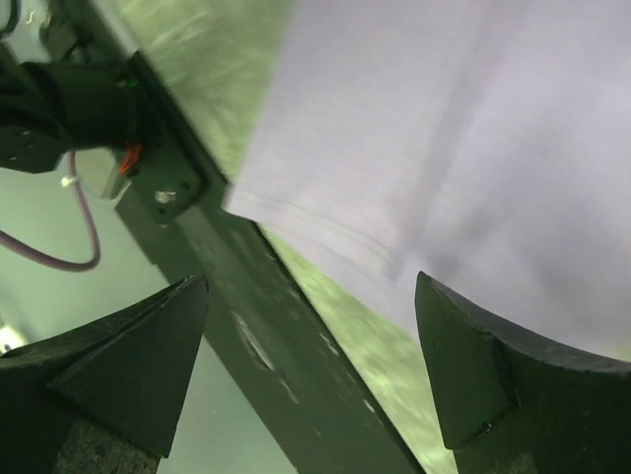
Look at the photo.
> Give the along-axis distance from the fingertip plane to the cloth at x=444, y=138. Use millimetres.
About 97 mm along the axis.
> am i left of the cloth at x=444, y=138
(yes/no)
yes
